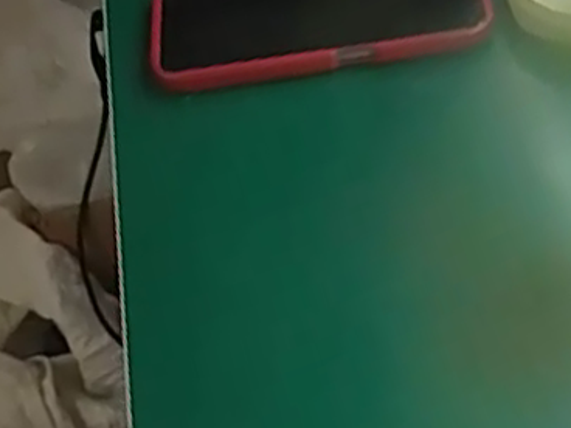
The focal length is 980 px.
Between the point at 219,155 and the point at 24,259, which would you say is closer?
the point at 219,155

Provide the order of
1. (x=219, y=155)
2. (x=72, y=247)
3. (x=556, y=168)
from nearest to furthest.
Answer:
1. (x=556, y=168)
2. (x=219, y=155)
3. (x=72, y=247)

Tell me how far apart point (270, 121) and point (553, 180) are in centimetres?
13.6

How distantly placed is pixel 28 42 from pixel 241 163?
583 millimetres

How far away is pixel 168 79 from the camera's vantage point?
0.475 metres

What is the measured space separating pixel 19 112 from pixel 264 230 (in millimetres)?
531

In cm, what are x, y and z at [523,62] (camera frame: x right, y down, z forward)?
(11.1, -7.1, 45.0)

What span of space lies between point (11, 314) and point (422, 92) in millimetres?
601

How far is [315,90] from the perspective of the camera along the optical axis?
0.474 m

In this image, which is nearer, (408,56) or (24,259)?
(408,56)

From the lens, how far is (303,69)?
47.3 centimetres

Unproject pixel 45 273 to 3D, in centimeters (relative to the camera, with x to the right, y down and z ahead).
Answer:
(-21.6, 5.4, 91.1)

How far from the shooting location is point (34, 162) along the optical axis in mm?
882

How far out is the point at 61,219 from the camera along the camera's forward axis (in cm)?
91.0

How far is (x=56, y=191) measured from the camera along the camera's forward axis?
896 mm

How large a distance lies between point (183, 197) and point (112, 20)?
0.368 feet

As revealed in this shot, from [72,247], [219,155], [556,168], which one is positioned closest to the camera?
[556,168]

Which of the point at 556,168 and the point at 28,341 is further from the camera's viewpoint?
the point at 28,341

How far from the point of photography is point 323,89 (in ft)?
1.552

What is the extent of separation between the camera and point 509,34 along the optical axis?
46.0cm

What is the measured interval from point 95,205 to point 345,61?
48.5cm

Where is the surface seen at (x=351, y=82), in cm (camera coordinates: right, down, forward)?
(3.2, -6.3, 47.1)

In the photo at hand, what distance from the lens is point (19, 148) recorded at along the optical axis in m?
0.880
